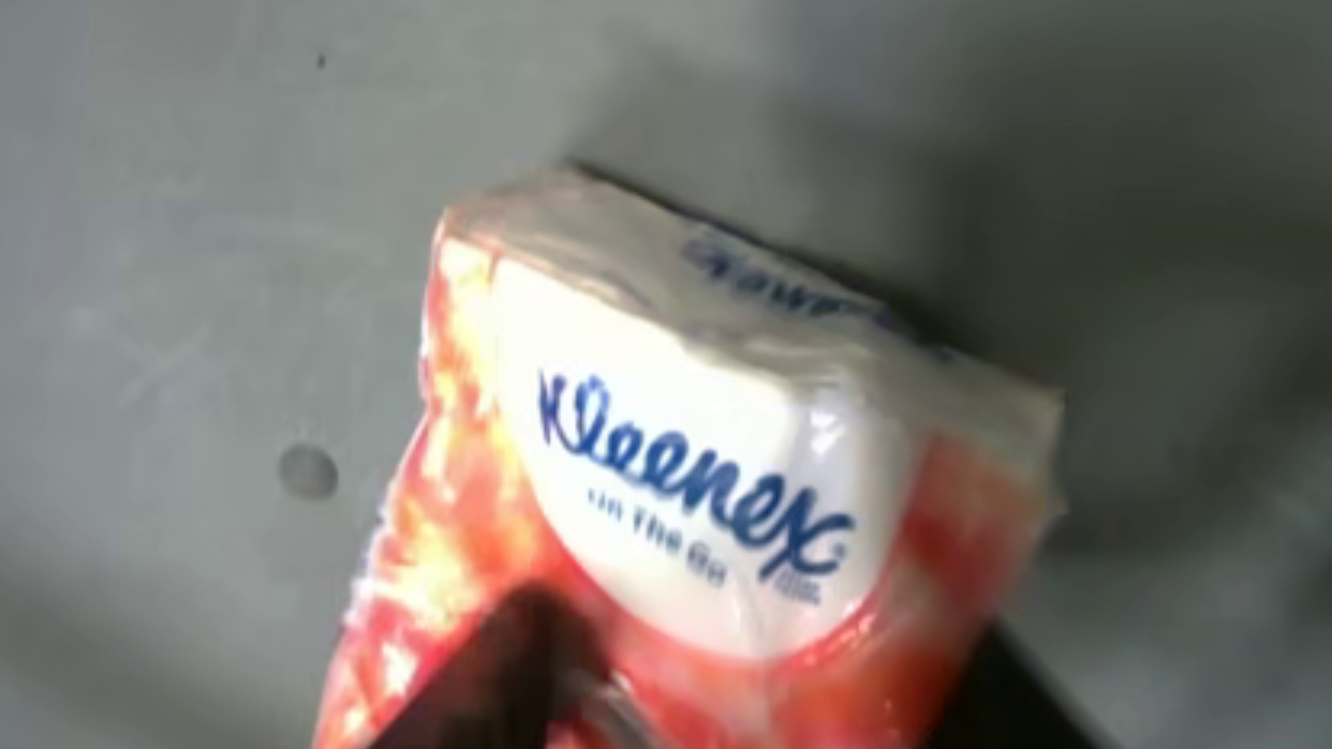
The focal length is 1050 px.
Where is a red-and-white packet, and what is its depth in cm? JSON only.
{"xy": [706, 451], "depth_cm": 7.3}
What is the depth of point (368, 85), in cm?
10.0
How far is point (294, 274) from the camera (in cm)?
10.8
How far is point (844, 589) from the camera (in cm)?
7.2
